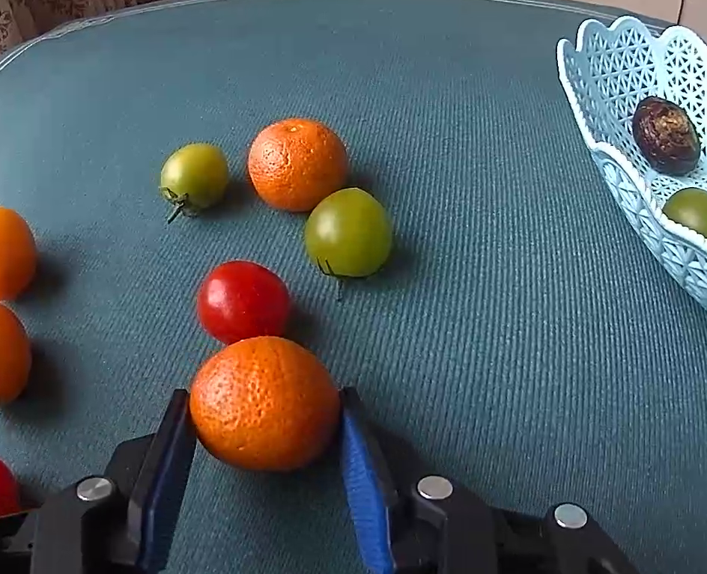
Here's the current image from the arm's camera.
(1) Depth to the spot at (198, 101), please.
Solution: 25.0cm
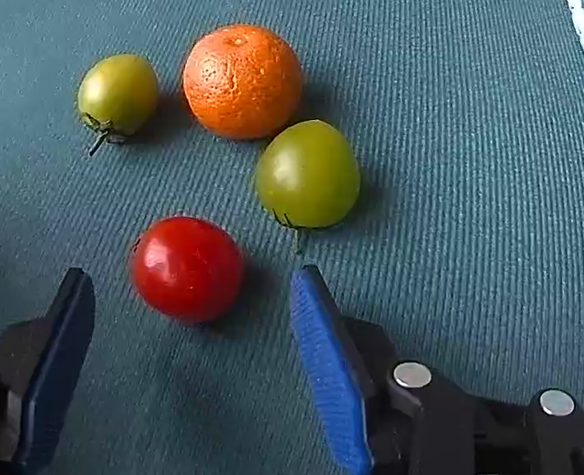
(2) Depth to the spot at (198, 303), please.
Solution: 12.7cm
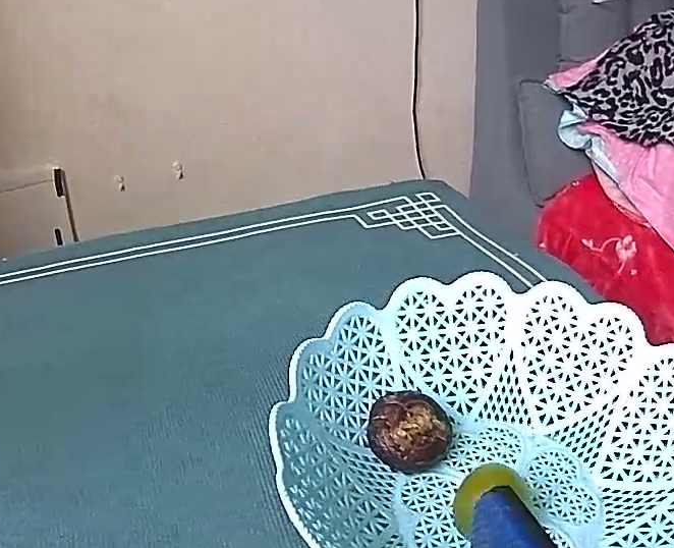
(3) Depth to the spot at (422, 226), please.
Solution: 52.2cm
